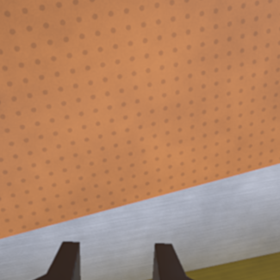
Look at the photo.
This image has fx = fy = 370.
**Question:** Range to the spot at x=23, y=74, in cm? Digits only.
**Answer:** 19.7

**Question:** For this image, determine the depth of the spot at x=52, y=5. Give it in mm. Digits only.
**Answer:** 188

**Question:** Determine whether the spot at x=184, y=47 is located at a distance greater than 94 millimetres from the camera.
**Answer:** yes

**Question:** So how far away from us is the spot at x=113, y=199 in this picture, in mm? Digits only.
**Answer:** 249

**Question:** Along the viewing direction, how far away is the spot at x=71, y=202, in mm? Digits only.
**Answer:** 241

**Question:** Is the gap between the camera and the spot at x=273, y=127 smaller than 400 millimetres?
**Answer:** yes

